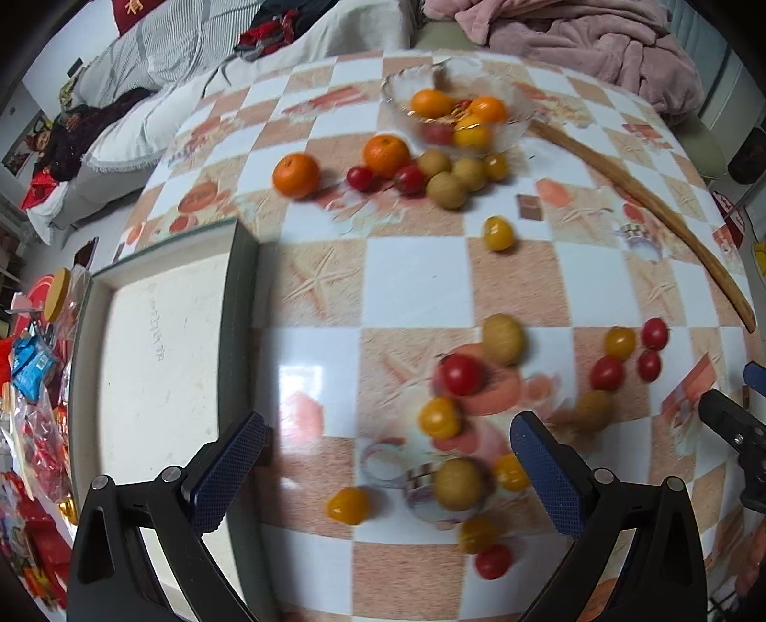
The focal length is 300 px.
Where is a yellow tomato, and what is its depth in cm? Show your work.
Location: (440, 422)
Endpoints: (419, 425), (459, 412)
Size in the image = √((459 − 419)² + (425 − 412)²) = 42 px
Actual size ≈ 2.0 cm
Depth = focal length × actual size ÷ size in the image = 300 × 2.0 ÷ 42 = 14.3 cm
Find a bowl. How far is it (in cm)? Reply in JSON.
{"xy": [464, 78], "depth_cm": 20.8}
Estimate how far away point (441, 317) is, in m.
0.17
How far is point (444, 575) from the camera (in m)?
0.12
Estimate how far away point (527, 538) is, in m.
0.12
